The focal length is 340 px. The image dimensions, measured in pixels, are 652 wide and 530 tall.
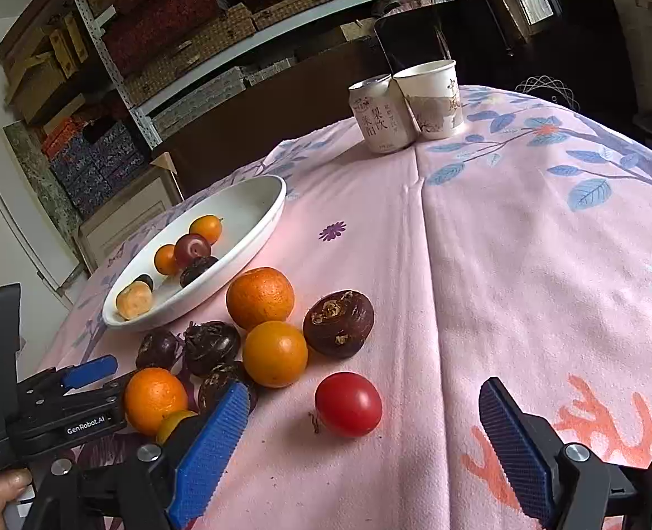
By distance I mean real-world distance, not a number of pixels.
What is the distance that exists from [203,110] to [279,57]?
0.355m

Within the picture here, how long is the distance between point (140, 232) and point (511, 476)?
29.13 inches

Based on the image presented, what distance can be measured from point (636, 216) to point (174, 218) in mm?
651

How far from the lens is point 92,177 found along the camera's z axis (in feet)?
4.276

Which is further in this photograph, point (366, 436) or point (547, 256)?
point (547, 256)

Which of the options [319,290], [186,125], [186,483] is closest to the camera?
[186,483]

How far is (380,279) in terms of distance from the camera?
0.222 meters

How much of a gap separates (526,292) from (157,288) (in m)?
0.391

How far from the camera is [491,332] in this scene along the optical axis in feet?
0.492

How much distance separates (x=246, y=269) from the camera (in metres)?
0.316

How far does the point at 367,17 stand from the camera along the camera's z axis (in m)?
1.048

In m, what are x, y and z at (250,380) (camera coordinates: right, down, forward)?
(-0.044, 0.064, 0.184)

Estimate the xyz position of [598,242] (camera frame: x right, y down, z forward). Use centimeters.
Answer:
(15.4, -1.6, 15.1)

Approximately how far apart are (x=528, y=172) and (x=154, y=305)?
0.392 metres

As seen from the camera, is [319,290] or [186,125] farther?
[186,125]

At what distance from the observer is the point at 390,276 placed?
0.722ft

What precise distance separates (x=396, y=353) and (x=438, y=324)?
2.7 centimetres

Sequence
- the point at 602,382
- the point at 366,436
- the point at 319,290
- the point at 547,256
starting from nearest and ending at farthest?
the point at 602,382, the point at 366,436, the point at 547,256, the point at 319,290

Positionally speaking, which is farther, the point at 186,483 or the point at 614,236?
the point at 614,236

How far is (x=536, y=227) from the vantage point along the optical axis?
0.184 m

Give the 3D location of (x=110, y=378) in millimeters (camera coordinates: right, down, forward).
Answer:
(-221, 107, 283)

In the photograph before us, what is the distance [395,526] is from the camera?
3.98 inches

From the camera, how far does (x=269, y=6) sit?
91.9 cm
